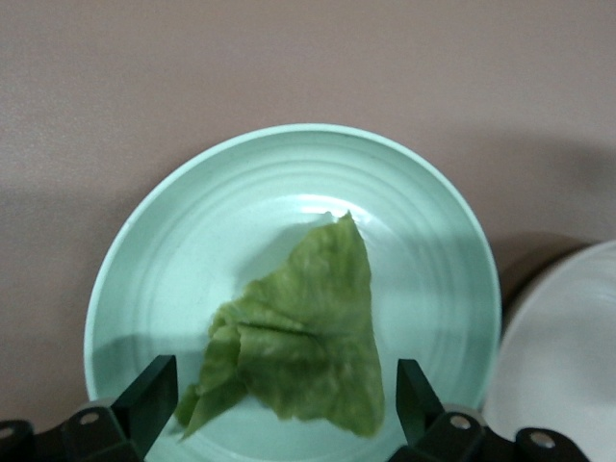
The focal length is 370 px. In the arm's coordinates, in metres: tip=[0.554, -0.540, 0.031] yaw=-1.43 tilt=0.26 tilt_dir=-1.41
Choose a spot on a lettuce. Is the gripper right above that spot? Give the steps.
Lettuce: at (299, 328)
Where the gripper would land: (282, 365)
Gap right in the image ≈ 0.008 m
Gap up in the image ≈ 0.017 m
Image right, in the arm's axes = (cos(yaw), sin(yaw)) = (cos(-1.43), sin(-1.43)) = (0.140, -0.990)
Image up, in the arm's axes = (-sin(yaw), cos(yaw)) = (0.990, 0.140)
Move = gap right × image right + gap up × image up = 0.008 × (0.140, -0.990) + 0.017 × (0.990, 0.140) = (0.018, -0.006) m
New position = tip + move = (0.554, -0.540) + (0.018, -0.006) = (0.572, -0.546) m
Length of the move = √(0.018² + (-0.006)²) = 0.019 m
Lined up (within 0.02 m)? 0.019 < 0.02, so yes
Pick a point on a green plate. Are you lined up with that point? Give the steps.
Green plate: at (174, 250)
Where the gripper would land: (282, 365)
Gap right in the image ≈ -0.047 m
Gap up in the image ≈ 0.055 m
Image right, in the arm's axes = (cos(yaw), sin(yaw)) = (cos(-1.43), sin(-1.43)) = (0.140, -0.990)
Image up, in the arm's axes = (-sin(yaw), cos(yaw)) = (0.990, 0.140)
Move = gap right × image right + gap up × image up = -0.047 × (0.140, -0.990) + 0.055 × (0.990, 0.140) = (0.048, 0.054) m
New position = tip + move = (0.554, -0.540) + (0.048, 0.054) = (0.602, -0.486) m
Length of the move = √(0.048² + 0.054²) = 0.072 m
Lined up (within 0.02 m)? 0.072 ≥ 0.02, so no
